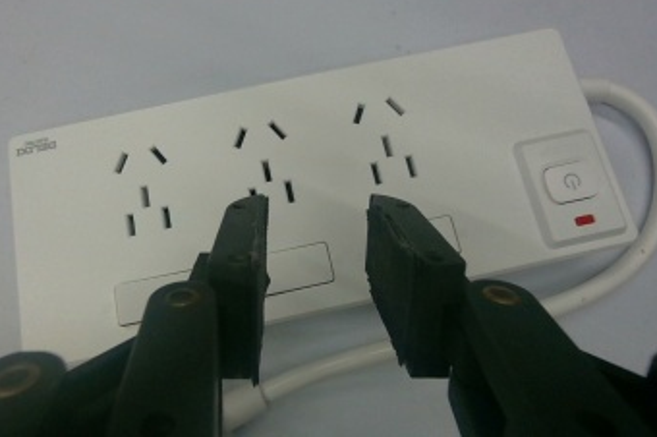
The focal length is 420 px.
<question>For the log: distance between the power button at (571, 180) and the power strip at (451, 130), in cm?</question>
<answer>4 centimeters</answer>
